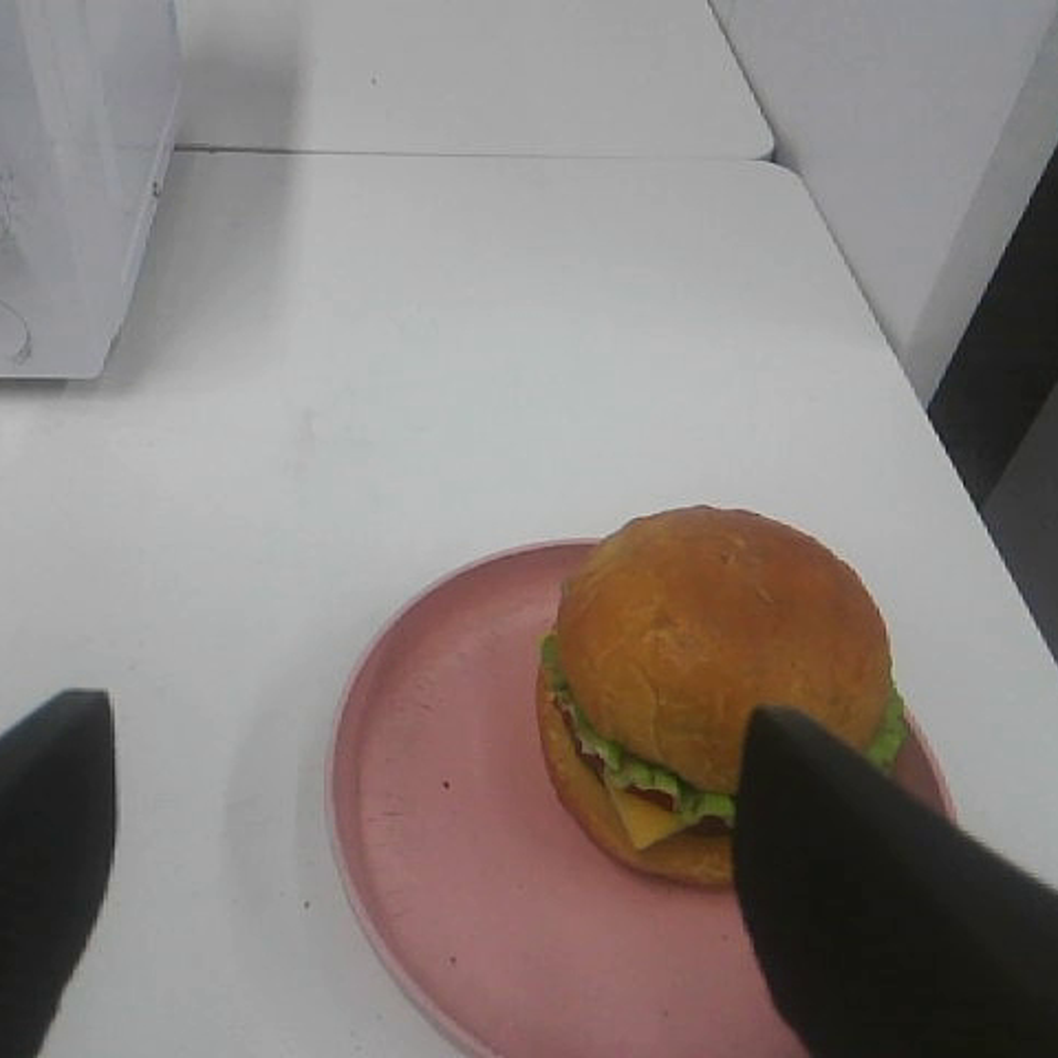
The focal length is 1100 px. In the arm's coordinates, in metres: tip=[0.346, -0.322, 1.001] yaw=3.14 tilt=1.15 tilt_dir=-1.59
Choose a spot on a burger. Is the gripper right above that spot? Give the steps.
Burger: pixel (717, 688)
Going straight down, the gripper lands: below the image
Error right in the image ~ 0.089 m
Error up in the image ~ 0.117 m
Image right, in the arm's axes = (cos(yaw), sin(yaw)) = (cos(3.14), sin(3.14)) = (-1.000, 0.002)
Image up, in the arm's axes = (-sin(yaw), cos(yaw)) = (-0.002, -1.000)
Move = error right * image right + error up * image up = 0.089 * (-1.000, 0.002) + 0.117 * (-0.002, -1.000) = (-0.089, -0.117) m
New position = tip + move = (0.346, -0.322) + (-0.089, -0.117) = (0.257, -0.439) m
Length of the move = sqrt((-0.089)**2 + (-0.117)**2) = 0.147 m
Lined up (within 0.02 m)? 0.147 >= 0.02, so no
